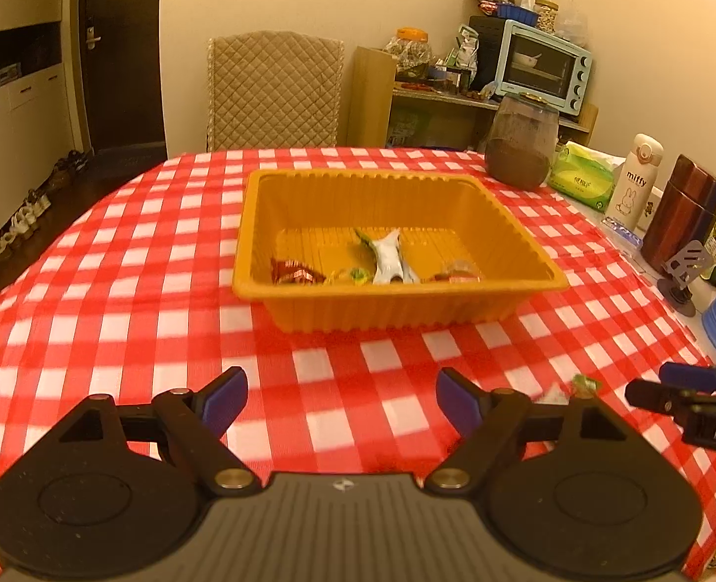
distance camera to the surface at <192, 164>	53.9 cm
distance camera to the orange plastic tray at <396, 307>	28.3 cm
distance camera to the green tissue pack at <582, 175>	61.2 cm
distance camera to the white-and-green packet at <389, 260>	34.8 cm
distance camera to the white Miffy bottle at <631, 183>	49.3 cm
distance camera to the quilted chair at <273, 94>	102.9 cm
